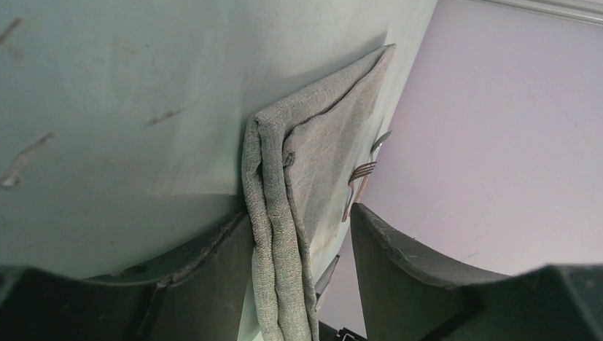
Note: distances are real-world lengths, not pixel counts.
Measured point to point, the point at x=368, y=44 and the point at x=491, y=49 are 25.0 in apart.
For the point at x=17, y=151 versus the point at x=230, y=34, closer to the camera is the point at x=17, y=151.
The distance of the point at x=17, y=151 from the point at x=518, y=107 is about 34.0 in.
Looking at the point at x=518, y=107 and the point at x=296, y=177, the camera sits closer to the point at x=296, y=177.
